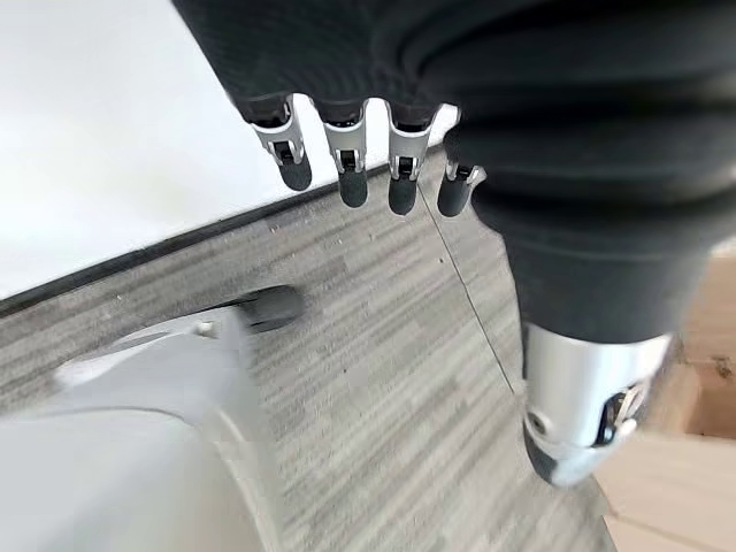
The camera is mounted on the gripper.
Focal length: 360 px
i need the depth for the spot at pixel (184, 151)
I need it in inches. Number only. 16.5
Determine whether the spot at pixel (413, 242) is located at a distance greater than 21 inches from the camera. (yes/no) Yes.
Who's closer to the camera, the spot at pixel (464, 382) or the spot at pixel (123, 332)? spot at pixel (123, 332)
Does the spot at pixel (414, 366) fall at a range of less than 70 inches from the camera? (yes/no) Yes.
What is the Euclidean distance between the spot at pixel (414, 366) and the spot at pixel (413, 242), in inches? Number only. 10.7
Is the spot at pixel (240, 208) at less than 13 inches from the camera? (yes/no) No.
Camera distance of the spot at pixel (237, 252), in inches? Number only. 24.2
